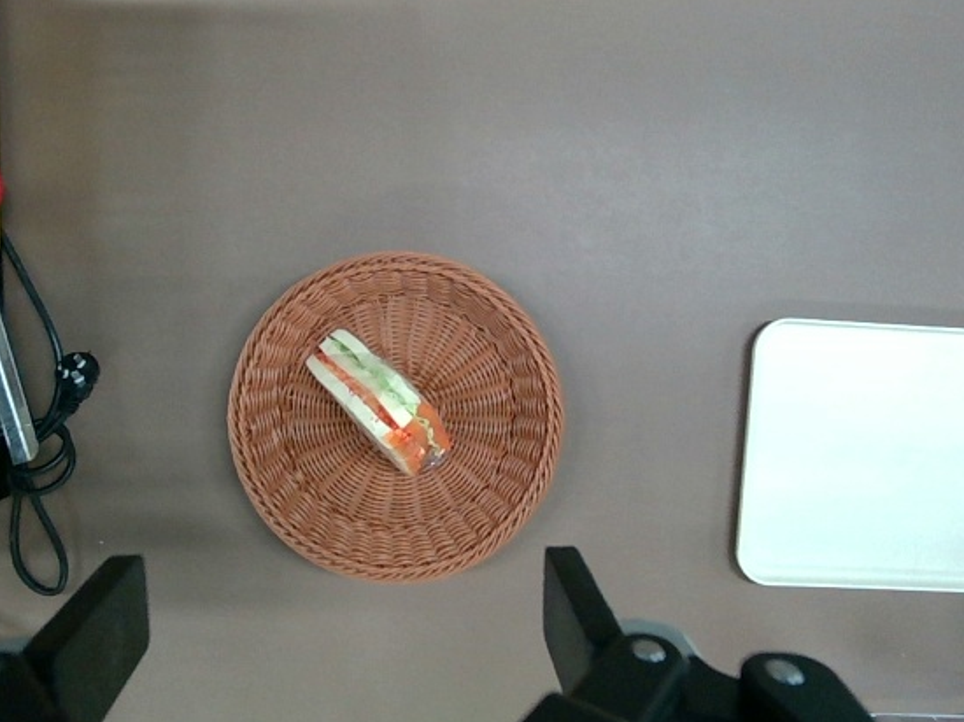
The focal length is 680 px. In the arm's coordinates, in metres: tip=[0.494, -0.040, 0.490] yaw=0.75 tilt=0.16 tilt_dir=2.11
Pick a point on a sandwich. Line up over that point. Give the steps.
Sandwich: pixel (377, 402)
Where the gripper would land: (405, 392)
Offset right in the image ≈ -0.022 m
Offset up in the image ≈ -0.008 m
Image right, in the arm's axes = (cos(yaw), sin(yaw)) = (cos(0.75), sin(0.75)) = (0.732, 0.682)
Image up, in the arm's axes = (-sin(yaw), cos(yaw)) = (-0.682, 0.732)
Move = offset right × image right + offset up × image up = -0.022 × (0.732, 0.682) + (-0.008) × (-0.682, 0.732) = (-0.011, -0.021) m
New position = tip + move = (0.494, -0.040) + (-0.011, -0.021) = (0.483, -0.061) m
Length of the move = √((-0.011)² + (-0.021)²) = 0.024 m
Lined up before the move (within 0.02 m)? 0.024 ≥ 0.02, so no
